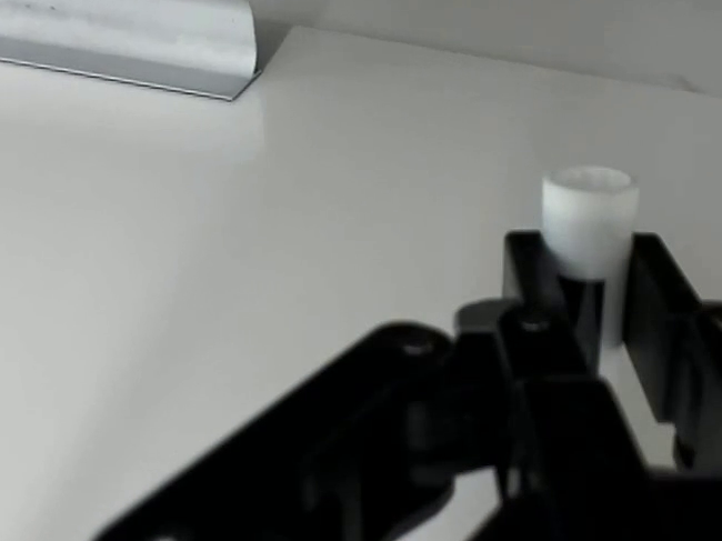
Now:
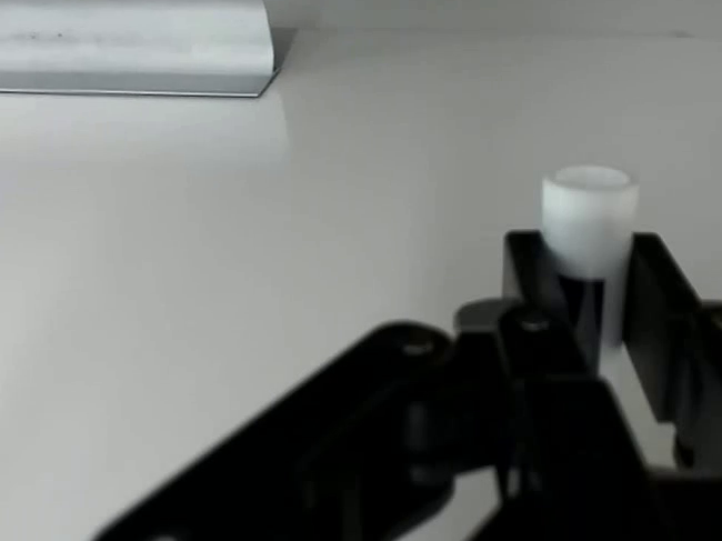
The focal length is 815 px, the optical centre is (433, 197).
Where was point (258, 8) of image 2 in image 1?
[244, 10]
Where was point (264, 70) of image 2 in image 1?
[245, 72]
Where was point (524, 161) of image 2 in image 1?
[474, 211]
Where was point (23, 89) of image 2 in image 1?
[12, 58]
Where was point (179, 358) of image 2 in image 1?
[83, 384]
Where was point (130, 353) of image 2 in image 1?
[38, 372]
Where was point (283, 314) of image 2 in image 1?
[194, 351]
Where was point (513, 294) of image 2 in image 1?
on the gripper
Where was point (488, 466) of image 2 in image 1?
on the gripper
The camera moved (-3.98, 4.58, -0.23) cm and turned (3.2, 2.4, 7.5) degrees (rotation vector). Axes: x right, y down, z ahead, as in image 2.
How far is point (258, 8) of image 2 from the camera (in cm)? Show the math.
Same point in image 1: (244, 10)
Lens distortion: small
With the camera's turn undone = (244, 10) rotated by (-3.2, -2.4, -7.5) degrees = (190, 84)
Shift in y = 84 - 8 = 76 px
Pixels from centre = 84 - 197 = -113 px
Depth = (focal length × move down - pixels from centre × move ahead) / shift = (815 × 4.58 - (-113) × (-0.23)) / 76 = (3732.7 - 25.99) / 76 = 3706.71 / 76 = 48.8 cm
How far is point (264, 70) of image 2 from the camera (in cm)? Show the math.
Same point in image 1: (245, 72)
Lens distortion: small
With the camera's turn undone = (245, 72) rotated by (-3.2, -2.4, -7.5) degrees = (198, 145)
Shift in y = 145 - 70 = 75 px
Pixels from centre = 145 - 197 = -52 px
Depth = (focal length × move down - pixels from centre × move ahead) / shift = (815 × 4.58 - (-52) × (-0.23)) / 75 = (3732.7 - 11.96) / 75 = 3720.74 / 75 = 49.6 cm
